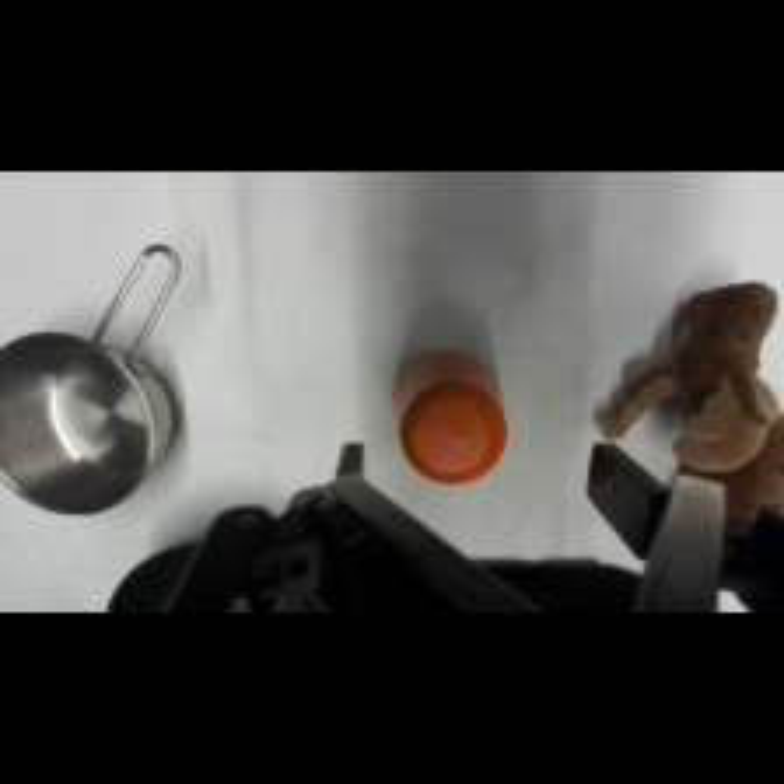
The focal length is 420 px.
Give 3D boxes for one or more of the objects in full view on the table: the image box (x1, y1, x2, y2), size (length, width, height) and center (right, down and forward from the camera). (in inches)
orange plastic jar: [396, 354, 508, 486], [2.9, 2.5, 3.3], [1.5, 0.5, 11.2] in

